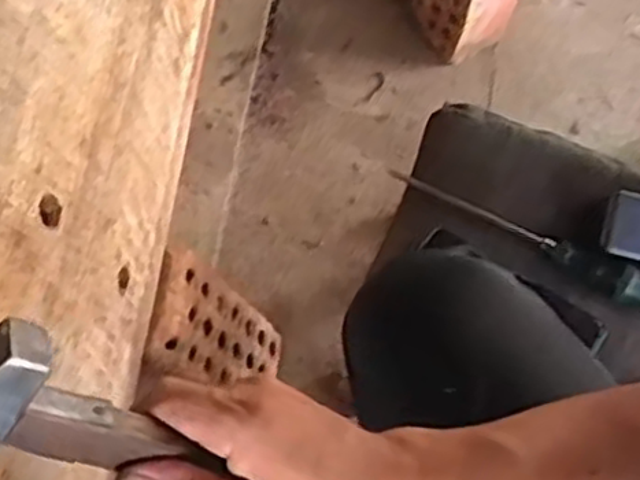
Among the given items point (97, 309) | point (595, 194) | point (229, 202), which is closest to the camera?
point (97, 309)

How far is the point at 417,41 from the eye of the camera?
45.57 inches

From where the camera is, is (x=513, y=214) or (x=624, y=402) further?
(x=513, y=214)

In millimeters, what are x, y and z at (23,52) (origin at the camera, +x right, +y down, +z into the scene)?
(-148, -94, 435)

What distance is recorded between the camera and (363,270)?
3.351 feet

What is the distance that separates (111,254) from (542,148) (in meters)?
0.434

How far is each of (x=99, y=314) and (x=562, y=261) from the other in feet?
1.391

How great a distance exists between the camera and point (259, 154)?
1087mm

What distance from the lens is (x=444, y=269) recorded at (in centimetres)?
57.5

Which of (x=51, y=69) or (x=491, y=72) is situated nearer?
(x=51, y=69)

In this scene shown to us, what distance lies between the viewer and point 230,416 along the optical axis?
0.376m

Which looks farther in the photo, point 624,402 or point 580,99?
point 580,99

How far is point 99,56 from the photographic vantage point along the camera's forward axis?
48.7cm

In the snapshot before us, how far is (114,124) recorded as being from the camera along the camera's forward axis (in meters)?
0.499

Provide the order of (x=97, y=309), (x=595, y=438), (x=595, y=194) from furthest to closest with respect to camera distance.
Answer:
(x=595, y=194), (x=97, y=309), (x=595, y=438)

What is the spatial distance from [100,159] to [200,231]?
54.3 centimetres

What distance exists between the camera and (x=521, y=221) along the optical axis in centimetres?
77.2

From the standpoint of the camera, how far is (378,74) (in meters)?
1.129

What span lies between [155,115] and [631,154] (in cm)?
76.1

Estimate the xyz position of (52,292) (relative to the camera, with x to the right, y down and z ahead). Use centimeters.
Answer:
(-13.3, 2.6, 43.2)

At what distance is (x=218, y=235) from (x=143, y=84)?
51.2 centimetres

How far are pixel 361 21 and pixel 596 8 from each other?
12.49 inches

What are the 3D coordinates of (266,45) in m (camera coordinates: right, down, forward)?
(-0.069, -0.251, 1.137)
